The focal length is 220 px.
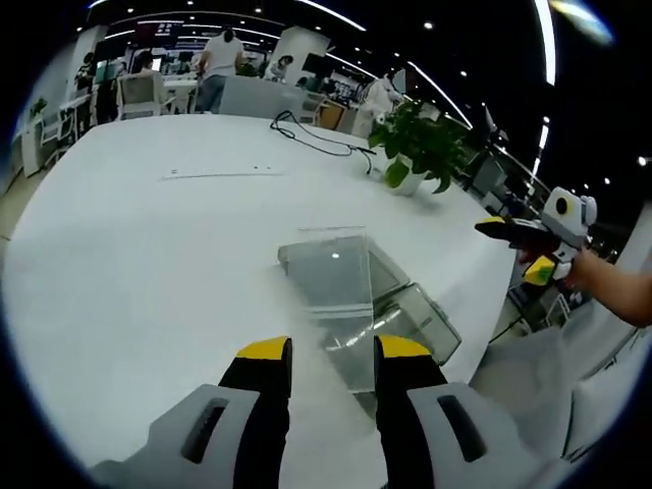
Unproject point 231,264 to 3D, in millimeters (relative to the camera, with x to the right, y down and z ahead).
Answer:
(-129, 28, 259)

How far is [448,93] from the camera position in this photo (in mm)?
3592

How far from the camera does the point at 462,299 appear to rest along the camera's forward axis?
39.2cm

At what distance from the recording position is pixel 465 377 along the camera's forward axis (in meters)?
0.242

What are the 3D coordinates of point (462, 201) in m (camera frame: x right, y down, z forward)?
(0.829, -0.266, 1.159)

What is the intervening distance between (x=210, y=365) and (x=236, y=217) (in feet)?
0.772

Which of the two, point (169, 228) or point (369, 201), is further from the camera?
point (369, 201)

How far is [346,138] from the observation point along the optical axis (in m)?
1.115

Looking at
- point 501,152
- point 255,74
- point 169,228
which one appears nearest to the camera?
point 169,228

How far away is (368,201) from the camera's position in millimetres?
556

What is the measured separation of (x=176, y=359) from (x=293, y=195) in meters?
0.373

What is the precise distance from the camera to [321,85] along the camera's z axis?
3083mm

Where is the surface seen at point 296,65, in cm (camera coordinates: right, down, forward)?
(-59.3, -311.1, 277.4)

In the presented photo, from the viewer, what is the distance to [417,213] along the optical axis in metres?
0.635

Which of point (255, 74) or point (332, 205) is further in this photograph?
point (255, 74)

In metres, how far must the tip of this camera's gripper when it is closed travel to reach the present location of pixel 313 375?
0.114

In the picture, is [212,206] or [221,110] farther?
[221,110]

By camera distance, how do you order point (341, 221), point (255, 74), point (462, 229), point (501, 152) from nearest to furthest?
1. point (341, 221)
2. point (462, 229)
3. point (255, 74)
4. point (501, 152)

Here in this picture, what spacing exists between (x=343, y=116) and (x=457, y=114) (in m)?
2.921

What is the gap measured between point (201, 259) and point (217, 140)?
47.8cm

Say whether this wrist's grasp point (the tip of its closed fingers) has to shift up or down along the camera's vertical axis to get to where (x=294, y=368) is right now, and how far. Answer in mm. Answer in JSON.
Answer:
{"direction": "down", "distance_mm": 71}

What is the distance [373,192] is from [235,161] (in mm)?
395

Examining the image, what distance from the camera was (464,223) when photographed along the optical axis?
0.802 meters

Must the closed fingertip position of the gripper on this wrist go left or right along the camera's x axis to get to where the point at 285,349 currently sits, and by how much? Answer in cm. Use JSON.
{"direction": "left", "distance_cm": 2.5}

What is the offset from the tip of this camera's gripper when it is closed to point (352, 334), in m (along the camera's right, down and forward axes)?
(0.023, 0.051, 0.125)

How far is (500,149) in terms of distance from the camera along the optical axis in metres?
3.785

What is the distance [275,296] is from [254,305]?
0.097ft
